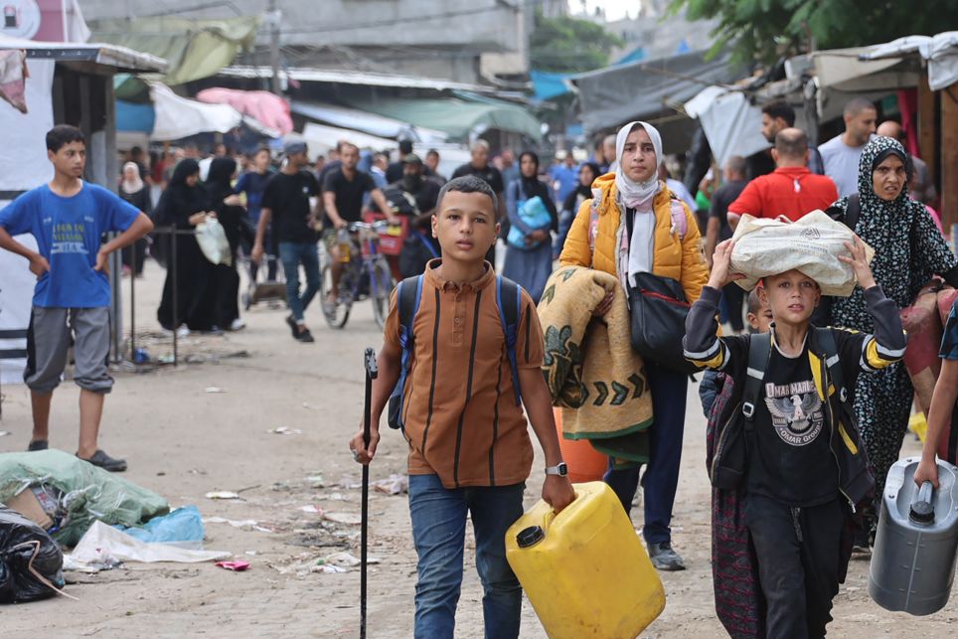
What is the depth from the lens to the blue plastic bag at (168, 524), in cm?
742.0
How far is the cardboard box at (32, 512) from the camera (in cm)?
687.5
